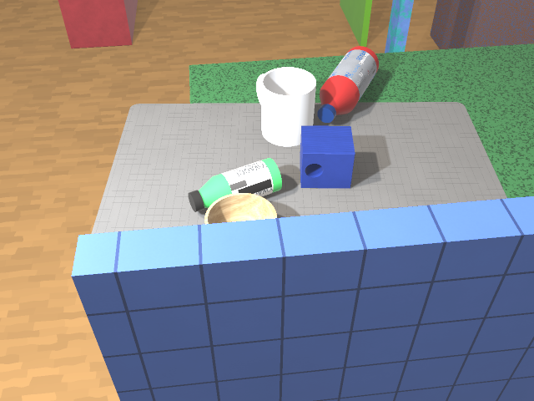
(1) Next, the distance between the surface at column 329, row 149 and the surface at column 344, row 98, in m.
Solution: 0.171
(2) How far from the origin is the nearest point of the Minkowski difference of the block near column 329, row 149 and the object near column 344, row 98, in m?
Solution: 0.072
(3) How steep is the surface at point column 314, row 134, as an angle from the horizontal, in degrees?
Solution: 0
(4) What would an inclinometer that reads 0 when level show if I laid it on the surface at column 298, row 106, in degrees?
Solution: 89
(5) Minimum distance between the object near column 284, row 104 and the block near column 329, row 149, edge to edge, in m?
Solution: 0.037
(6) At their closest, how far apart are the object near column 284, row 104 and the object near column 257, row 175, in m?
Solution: 0.084
